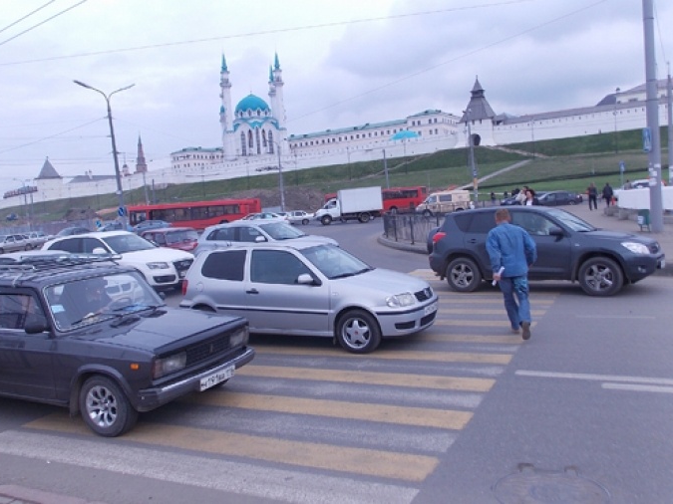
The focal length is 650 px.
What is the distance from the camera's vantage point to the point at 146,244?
58.1 ft

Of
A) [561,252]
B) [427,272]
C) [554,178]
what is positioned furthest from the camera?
[554,178]

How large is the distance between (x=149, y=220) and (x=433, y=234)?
148 ft

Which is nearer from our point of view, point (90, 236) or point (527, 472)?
point (527, 472)

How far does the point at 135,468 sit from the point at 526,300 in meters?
5.63

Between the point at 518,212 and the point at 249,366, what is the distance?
22.2ft

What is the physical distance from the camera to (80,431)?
6530 mm

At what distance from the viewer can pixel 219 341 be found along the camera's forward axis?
6871 millimetres

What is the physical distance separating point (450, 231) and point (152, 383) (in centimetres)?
883

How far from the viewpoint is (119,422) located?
20.2ft

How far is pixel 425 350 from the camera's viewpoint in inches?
342

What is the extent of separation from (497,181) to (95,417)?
235ft

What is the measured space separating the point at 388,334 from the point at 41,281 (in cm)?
423

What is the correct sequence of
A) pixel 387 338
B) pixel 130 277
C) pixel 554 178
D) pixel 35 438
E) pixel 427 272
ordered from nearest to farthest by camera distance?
pixel 35 438, pixel 130 277, pixel 387 338, pixel 427 272, pixel 554 178

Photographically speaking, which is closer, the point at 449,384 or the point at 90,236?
the point at 449,384

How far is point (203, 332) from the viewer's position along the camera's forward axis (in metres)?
6.70

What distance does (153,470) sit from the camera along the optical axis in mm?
5404

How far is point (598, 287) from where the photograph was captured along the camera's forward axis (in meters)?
11.9

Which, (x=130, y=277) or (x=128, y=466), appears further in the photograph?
(x=130, y=277)

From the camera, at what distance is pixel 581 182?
66.0 meters

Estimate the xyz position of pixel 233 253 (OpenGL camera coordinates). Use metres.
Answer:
(-1.55, -0.02, -9.86)

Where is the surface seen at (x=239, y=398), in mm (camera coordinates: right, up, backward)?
(-1068, -1625, -7196)

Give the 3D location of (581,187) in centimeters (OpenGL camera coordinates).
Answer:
(2376, 623, -6329)
